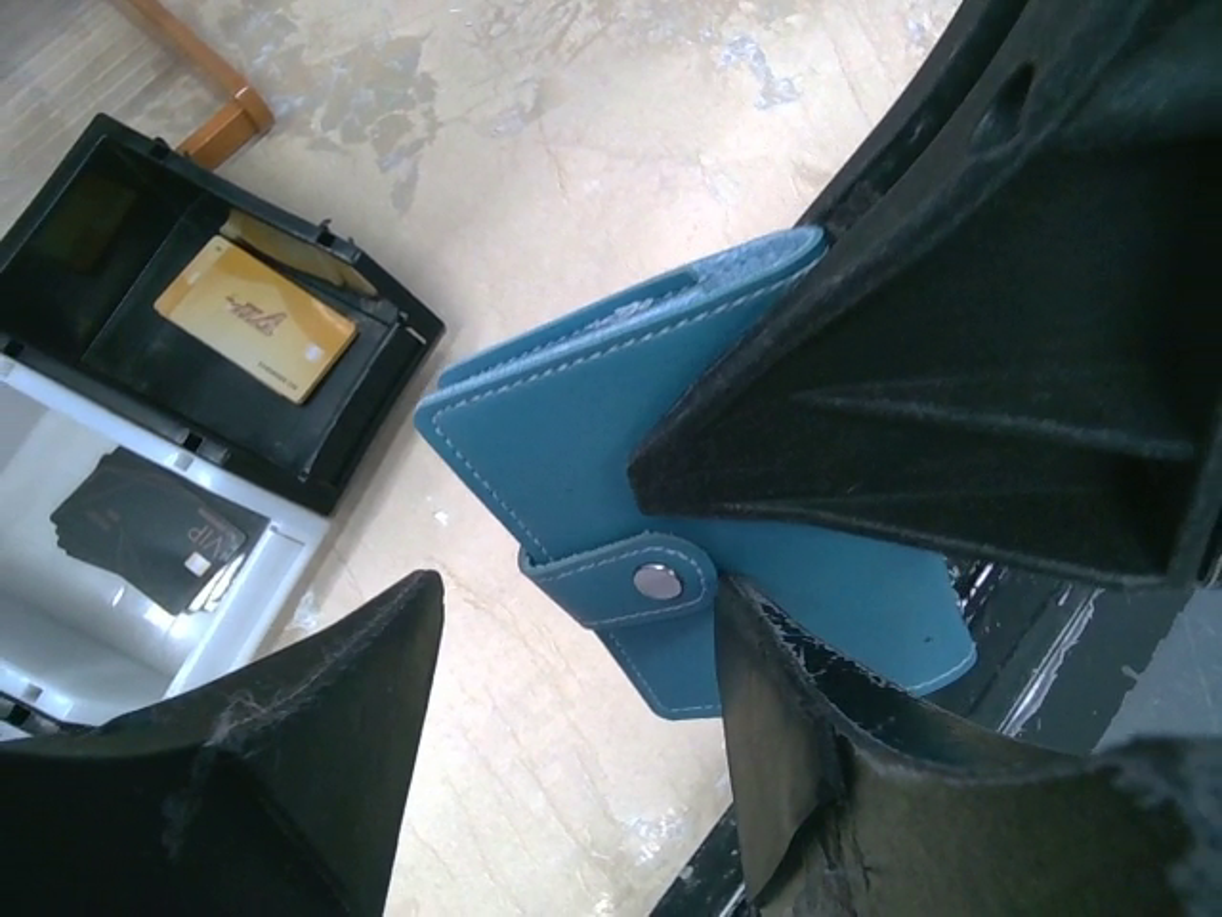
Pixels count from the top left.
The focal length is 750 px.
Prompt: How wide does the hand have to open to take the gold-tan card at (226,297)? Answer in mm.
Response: 53 millimeters.

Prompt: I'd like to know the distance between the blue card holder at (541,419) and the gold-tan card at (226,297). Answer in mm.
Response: 359 millimeters.

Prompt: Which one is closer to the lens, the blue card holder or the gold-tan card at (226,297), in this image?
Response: The blue card holder.

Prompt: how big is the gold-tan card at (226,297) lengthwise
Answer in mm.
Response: 98 millimeters.

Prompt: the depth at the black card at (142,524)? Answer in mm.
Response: 389 millimeters.

